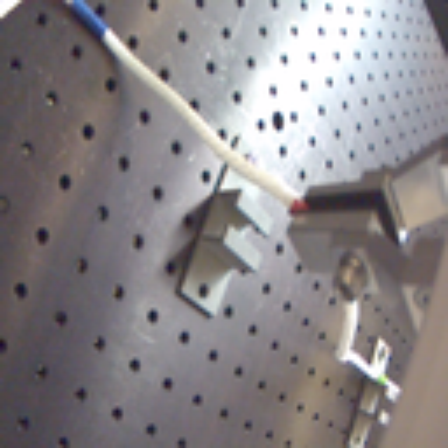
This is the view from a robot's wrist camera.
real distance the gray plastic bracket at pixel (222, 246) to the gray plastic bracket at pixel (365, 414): 23.2 cm
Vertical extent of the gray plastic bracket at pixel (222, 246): 2.9 cm
